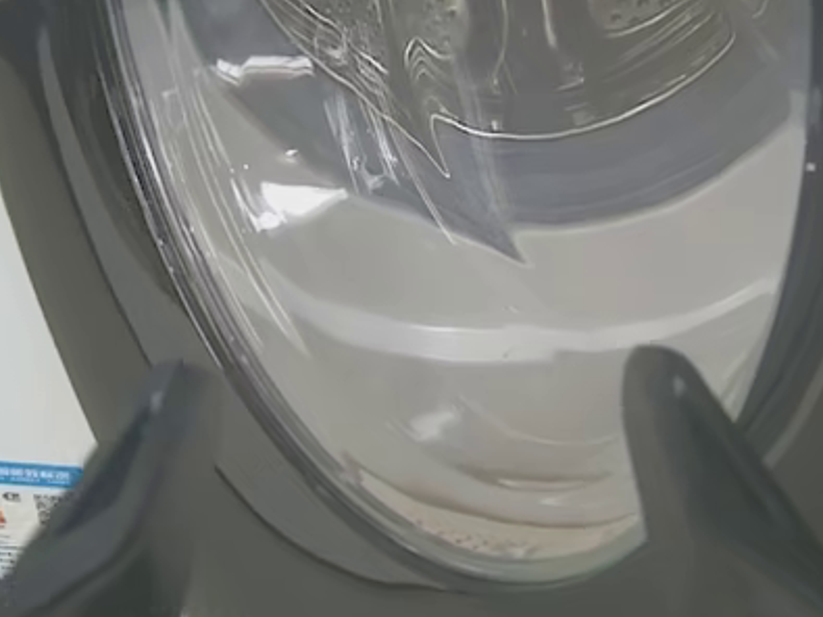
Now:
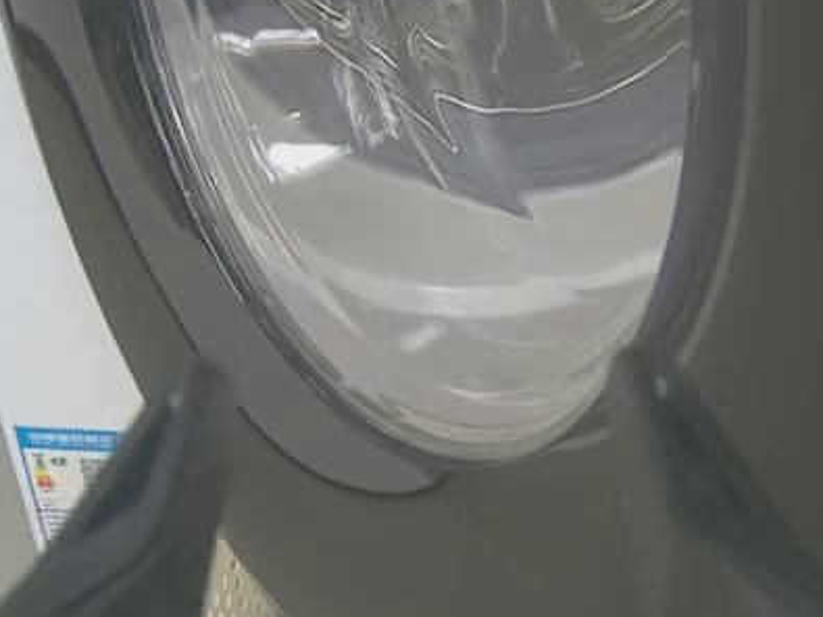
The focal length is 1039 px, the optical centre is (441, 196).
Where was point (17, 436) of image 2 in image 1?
out of view
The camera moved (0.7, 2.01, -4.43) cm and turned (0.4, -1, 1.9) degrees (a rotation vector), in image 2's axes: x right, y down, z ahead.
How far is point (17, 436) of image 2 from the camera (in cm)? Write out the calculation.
Match in image 1: out of view, so can't triangulate
Depth by eye ≈ 62.6 cm
